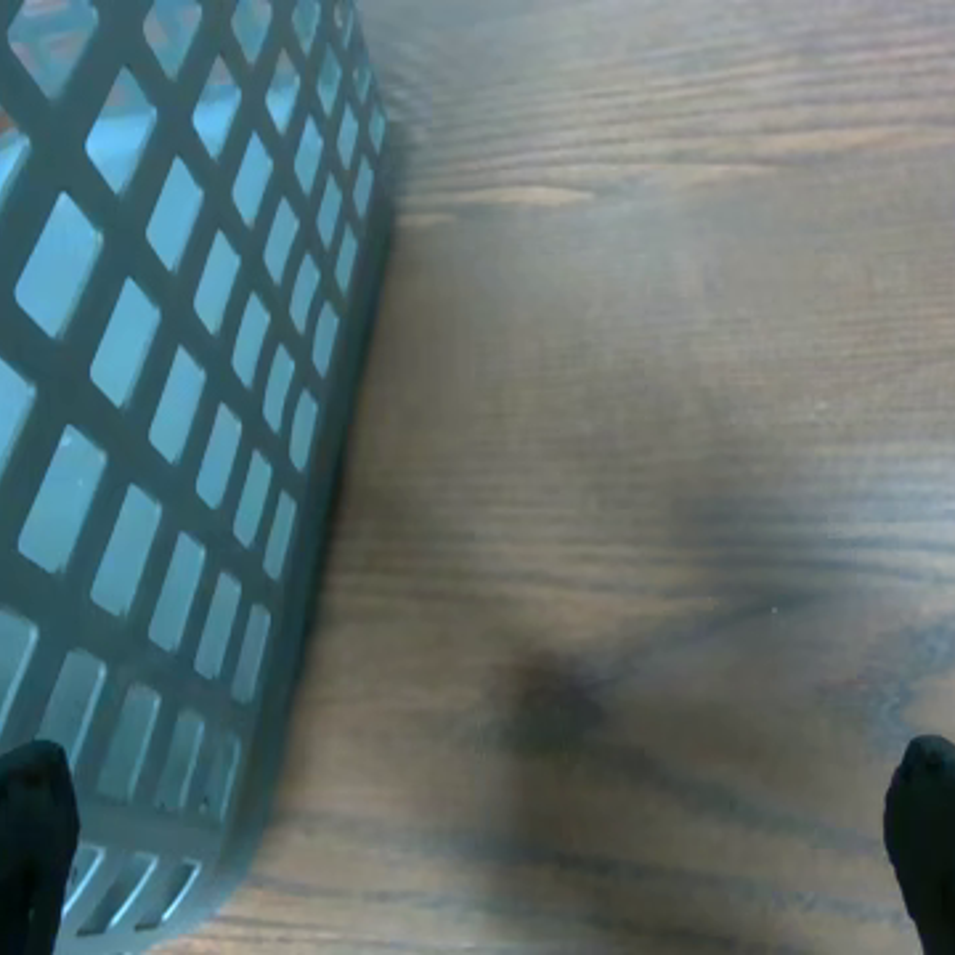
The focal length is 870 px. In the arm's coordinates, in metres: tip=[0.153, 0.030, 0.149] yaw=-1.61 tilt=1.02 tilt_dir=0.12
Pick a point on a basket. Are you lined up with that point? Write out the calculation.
Basket: pixel (6, 213)
Going straight down, the gripper lands at: (620, 908)
Error right in the image ≈ -0.071 m
Error up in the image ≈ 0.083 m
Image right, in the arm's axes = (cos(yaw), sin(yaw)) = (cos(-1.61), sin(-1.61)) = (-0.039, -0.999)
Image up, in the arm's axes = (-sin(yaw), cos(yaw)) = (0.999, -0.039)
Move = error right × image right + error up × image up = -0.071 × (-0.039, -0.999) + 0.083 × (0.999, -0.039) = (0.086, 0.068) m
Target = tip + move = (0.153, 0.030) + (0.086, 0.068) = (0.239, 0.098) m
Length of the move = √(0.086² + 0.068²) = 0.110 m
Lined up (within 0.02 m)? 0.110 ≥ 0.02, so no
